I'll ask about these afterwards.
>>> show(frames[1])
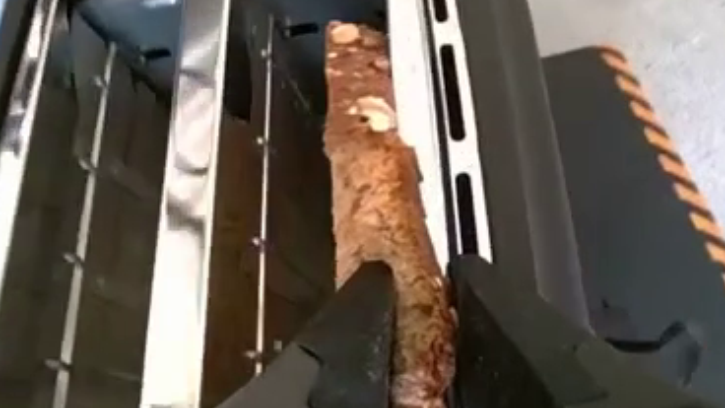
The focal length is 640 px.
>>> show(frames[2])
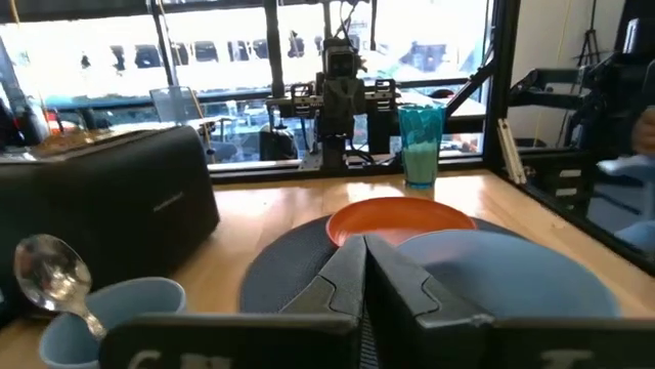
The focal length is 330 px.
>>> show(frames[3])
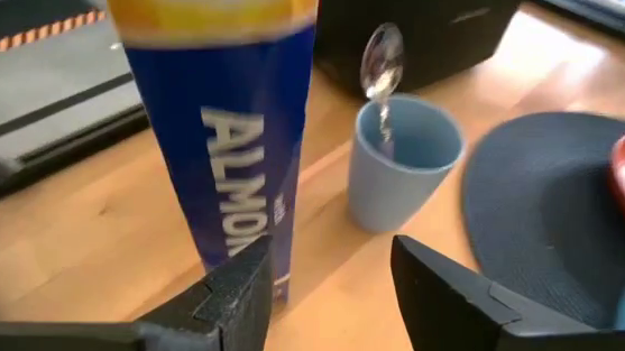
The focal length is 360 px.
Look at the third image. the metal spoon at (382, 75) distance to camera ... 26 cm.
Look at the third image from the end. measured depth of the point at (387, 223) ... 11 cm.
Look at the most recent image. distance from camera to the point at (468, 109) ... 44 cm.
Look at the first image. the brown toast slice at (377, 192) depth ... 12 cm.
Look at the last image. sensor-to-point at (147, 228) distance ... 30 cm.
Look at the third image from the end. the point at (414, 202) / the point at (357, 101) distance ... 3 cm.
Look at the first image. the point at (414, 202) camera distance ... 11 cm.
